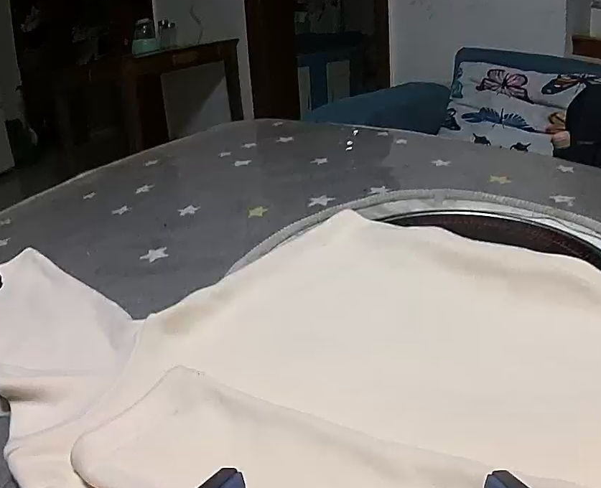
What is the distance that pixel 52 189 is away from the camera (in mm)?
696

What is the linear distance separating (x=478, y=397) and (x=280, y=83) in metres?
2.93

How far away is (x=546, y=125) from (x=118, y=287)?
1.66 meters

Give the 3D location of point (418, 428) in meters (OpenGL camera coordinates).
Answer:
(0.050, -0.079, -0.214)

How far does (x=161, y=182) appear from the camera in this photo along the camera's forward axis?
62.8 cm

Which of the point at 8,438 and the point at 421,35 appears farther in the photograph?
the point at 421,35

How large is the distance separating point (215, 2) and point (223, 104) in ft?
2.03

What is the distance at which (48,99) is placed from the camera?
163.28 inches

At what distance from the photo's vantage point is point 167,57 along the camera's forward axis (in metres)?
2.60

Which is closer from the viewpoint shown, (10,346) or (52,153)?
(10,346)

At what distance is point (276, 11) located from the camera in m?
2.81

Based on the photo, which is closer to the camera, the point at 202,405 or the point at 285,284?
the point at 202,405

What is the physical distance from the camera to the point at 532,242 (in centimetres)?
39.4

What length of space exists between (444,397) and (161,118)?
11.268 feet

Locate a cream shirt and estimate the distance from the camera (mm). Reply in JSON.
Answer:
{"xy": [398, 348], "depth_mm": 270}

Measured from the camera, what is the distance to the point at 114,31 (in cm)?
352.5

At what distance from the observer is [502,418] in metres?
0.21

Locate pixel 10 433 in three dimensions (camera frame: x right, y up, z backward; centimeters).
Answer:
(-15.4, -8.9, -23.5)
